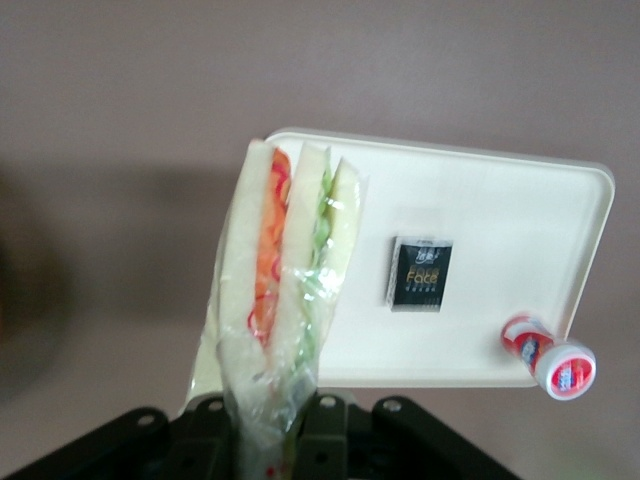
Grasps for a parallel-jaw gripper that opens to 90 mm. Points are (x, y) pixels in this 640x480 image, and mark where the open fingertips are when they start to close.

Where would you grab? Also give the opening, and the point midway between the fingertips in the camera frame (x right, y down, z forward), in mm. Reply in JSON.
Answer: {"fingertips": [[525, 385], [579, 331]], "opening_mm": 81, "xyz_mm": [245, 122, 412]}

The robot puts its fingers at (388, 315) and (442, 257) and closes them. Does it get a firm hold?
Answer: No

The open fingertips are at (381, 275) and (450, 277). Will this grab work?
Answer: Yes

